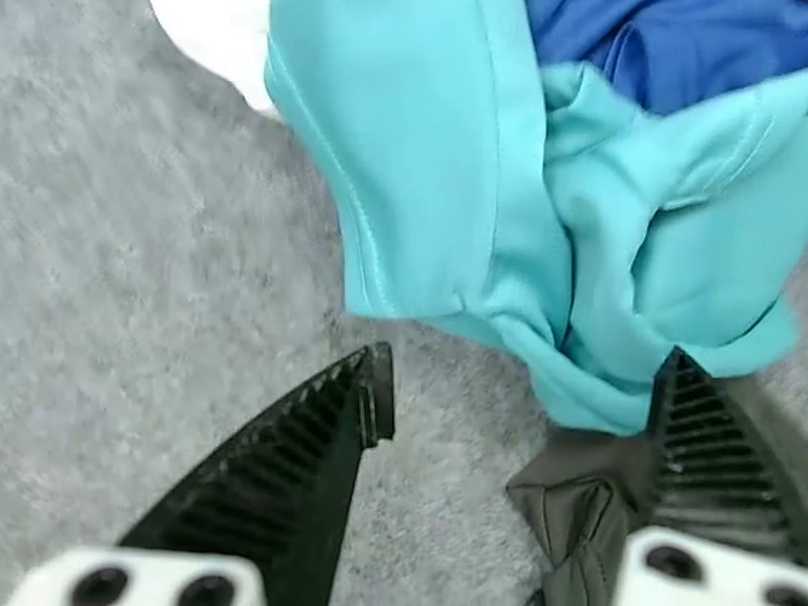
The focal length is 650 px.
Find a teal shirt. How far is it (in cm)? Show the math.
Pixel: (579, 231)
Endpoints: (269, 39), (779, 294)
Span in the image = √((779 − 269)² + (294 − 39)²) = 570 px
Real span ≈ 18.6 cm
Depth = focal length × real span ÷ span in the image = 650 × 18.6 ÷ 570 = 21.2 cm
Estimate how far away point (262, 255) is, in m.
0.246
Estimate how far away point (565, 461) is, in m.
0.257
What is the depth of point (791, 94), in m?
0.196
